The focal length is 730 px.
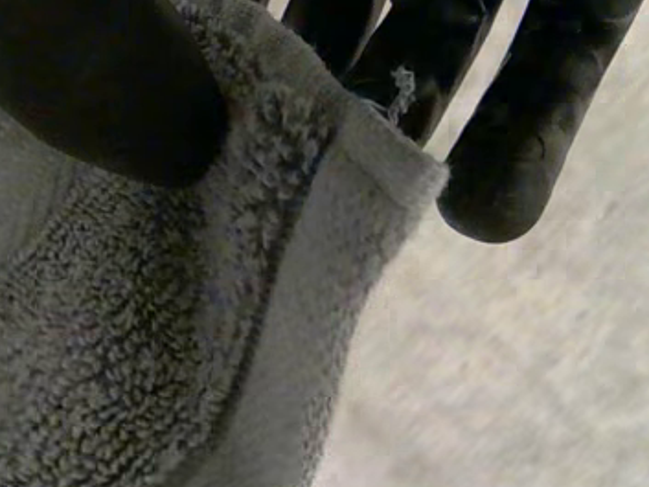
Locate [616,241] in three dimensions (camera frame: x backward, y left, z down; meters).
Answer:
(-0.612, -0.238, -0.002)

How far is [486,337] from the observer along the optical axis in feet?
2.118

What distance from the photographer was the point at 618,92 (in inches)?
23.77

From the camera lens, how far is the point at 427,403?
66.3cm

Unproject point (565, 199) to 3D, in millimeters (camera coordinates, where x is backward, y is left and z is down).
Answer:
(-620, -199, -37)

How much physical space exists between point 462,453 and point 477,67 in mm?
339

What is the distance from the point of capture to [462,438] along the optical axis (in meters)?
0.657

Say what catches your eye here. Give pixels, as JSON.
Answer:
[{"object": "flat hem band", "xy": [300, 362]}]

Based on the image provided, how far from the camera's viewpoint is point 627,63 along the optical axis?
1.969 ft

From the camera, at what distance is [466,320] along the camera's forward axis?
2.128ft

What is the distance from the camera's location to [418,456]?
2.194ft

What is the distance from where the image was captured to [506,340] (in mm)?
641
